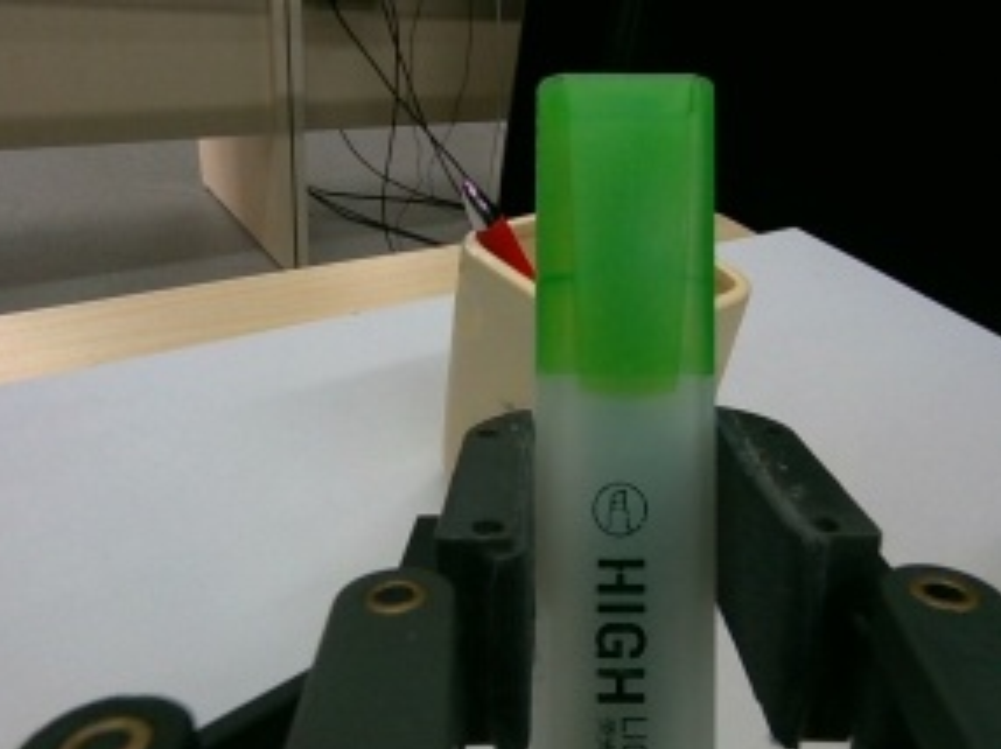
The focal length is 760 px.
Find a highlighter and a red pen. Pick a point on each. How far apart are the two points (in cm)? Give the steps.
Highlighter: at (624, 208), depth: about 8.4 cm
Red pen: at (495, 236), depth: about 25.9 cm
Offset across the image: about 4.9 cm
Depth offset = 25.9 - 8.4 = 17.5 cm
Total distance = sqrt(offset across the image^2 + depth offset^2) = sqrt(4.9^2 + 17.5^2) = 18.2 cm
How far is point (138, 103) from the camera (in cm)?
139.7
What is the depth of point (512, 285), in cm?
24.2
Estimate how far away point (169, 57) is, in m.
1.384
